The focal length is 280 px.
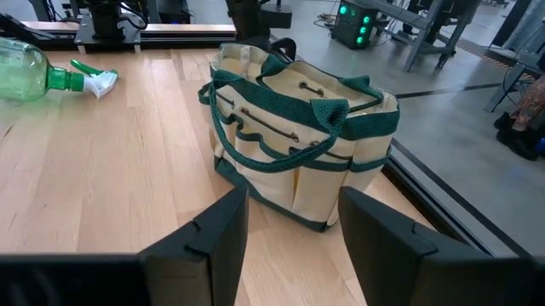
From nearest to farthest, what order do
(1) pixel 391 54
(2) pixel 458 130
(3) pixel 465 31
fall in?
(2) pixel 458 130
(1) pixel 391 54
(3) pixel 465 31

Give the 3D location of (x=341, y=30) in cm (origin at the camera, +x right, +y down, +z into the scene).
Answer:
(84.4, -152.1, 339.0)

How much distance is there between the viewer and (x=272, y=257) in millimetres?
284

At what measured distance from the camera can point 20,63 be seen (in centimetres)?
39.2

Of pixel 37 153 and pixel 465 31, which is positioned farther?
pixel 465 31

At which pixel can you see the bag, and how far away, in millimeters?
[298, 127], 235 millimeters

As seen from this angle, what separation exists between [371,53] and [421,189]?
333.0 centimetres

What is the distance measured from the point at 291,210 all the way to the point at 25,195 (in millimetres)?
293

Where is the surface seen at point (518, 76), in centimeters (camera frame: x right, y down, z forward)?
(205.2, -64.0, 228.7)

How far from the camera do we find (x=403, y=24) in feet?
10.917

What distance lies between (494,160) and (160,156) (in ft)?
7.681

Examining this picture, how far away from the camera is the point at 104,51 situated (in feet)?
1.962

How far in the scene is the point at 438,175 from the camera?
174.6 centimetres

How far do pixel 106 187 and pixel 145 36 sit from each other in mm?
472

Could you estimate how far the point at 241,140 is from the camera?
273 mm

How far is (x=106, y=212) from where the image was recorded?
29.7 centimetres

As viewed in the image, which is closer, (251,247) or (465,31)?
(251,247)

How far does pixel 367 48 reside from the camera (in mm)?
3432
